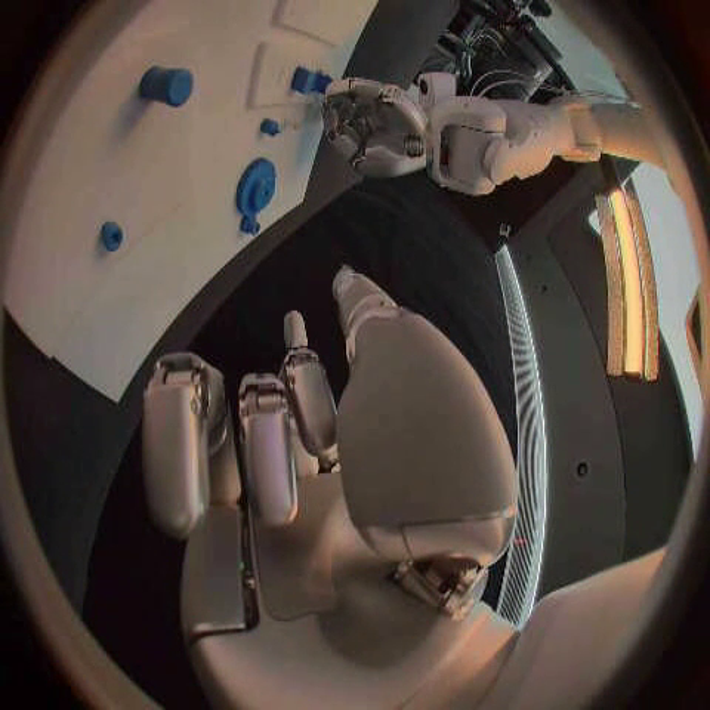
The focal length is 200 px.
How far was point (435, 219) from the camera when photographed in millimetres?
1462

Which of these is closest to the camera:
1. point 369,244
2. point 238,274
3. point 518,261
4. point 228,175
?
point 228,175

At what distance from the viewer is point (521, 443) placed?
99.6cm

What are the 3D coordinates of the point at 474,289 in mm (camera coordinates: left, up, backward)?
(-967, 409, -1345)

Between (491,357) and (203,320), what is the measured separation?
1.514m

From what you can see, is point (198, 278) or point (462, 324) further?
point (462, 324)

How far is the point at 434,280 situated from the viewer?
44.87 inches

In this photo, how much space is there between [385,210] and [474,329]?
864mm

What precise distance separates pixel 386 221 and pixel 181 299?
1224mm

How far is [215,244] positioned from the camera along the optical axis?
7.45 inches

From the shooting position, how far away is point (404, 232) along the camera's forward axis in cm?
117.6

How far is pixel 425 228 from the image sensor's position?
1.323 metres

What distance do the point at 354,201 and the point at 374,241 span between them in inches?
10.86

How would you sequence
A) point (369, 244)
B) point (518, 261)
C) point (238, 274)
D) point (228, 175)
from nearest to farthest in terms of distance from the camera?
1. point (228, 175)
2. point (238, 274)
3. point (369, 244)
4. point (518, 261)

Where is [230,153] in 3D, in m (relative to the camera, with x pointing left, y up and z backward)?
(0.113, 0.152, -0.129)

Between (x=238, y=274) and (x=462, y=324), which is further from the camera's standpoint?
(x=462, y=324)

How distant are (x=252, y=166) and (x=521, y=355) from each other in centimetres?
181.2

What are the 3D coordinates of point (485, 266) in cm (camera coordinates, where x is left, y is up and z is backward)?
(-134.4, 69.6, -162.8)

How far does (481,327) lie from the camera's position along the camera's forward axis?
48.06 inches

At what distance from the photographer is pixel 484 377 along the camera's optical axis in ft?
3.458

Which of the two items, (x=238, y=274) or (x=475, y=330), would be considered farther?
(x=475, y=330)

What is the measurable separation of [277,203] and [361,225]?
2.853 feet

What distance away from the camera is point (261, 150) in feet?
0.532
